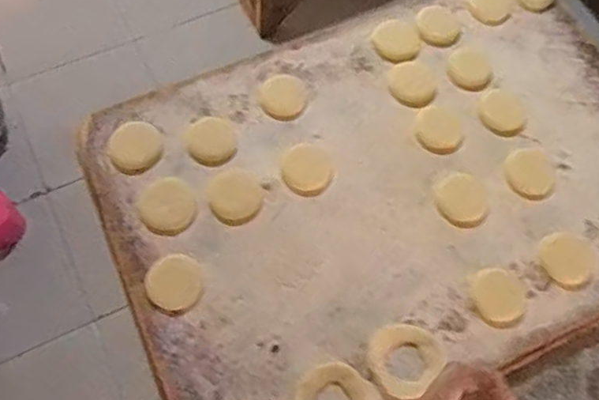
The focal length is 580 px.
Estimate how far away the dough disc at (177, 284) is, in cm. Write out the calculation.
Edges: (173, 253), (173, 315)
Real span ≈ 6.0 cm
Span in pixels = 315 - 253 = 62 px
Depth = focal length × real span / span in pixels = 580 × 6.0 / 62 = 56.1 cm
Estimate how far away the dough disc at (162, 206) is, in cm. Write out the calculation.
Edges: (135, 206), (197, 206)
Real span ≈ 6.4 cm
Span in pixels = 197 - 135 = 62 px
Depth = focal length × real span / span in pixels = 580 × 6.4 / 62 = 59.9 cm
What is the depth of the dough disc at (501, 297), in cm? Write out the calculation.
Edges: (497, 267), (497, 327)
Real span ≈ 5.9 cm
Span in pixels = 327 - 267 = 60 px
Depth = focal length × real span / span in pixels = 580 × 5.9 / 60 = 57.0 cm
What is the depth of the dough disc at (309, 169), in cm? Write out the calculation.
Edges: (279, 169), (333, 169)
Real span ≈ 5.8 cm
Span in pixels = 333 - 279 = 54 px
Depth = focal length × real span / span in pixels = 580 × 5.8 / 54 = 62.3 cm
